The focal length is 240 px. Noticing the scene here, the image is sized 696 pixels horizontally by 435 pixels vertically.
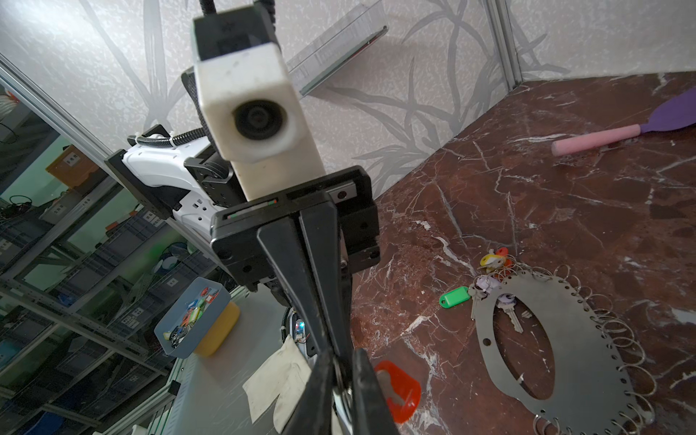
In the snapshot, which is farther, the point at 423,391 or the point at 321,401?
the point at 423,391

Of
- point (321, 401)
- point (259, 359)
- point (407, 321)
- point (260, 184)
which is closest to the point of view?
point (321, 401)

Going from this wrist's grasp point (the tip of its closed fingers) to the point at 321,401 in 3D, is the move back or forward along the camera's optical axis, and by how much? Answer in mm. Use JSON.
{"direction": "back", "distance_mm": 28}

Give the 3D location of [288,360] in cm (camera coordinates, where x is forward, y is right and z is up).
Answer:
(47.4, -9.7, -25.5)

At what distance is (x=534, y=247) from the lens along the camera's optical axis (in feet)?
1.181

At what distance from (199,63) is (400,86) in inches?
28.66

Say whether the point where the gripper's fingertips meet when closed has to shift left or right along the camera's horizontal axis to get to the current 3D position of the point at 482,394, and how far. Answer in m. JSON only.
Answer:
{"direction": "right", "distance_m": 0.167}

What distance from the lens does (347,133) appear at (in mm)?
728

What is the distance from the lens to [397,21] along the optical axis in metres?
0.637

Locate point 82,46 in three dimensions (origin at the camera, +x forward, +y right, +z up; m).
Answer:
(0.544, -0.570, 0.360)

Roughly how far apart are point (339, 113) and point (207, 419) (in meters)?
0.753

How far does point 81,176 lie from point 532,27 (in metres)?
2.433

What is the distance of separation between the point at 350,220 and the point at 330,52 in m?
0.522

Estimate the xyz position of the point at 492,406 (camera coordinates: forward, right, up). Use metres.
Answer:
(0.270, 0.170, -0.194)

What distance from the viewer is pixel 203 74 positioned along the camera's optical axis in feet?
0.262

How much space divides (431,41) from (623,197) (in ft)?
1.832

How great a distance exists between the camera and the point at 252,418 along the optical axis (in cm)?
43.7

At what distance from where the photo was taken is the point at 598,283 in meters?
0.289

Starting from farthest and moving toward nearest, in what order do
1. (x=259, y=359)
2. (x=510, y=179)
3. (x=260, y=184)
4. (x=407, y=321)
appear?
(x=259, y=359) → (x=510, y=179) → (x=407, y=321) → (x=260, y=184)

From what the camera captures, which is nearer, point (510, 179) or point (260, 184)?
point (260, 184)

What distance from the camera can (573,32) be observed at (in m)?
0.544

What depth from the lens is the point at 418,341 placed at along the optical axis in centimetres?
36.8

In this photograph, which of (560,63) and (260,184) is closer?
(260,184)

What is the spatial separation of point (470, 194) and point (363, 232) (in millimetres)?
427

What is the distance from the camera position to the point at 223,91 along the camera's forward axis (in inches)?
3.12

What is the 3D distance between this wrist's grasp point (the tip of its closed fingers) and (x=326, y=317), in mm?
18

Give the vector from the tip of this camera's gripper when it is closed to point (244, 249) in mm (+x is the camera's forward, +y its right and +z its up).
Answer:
(46, -53, 34)
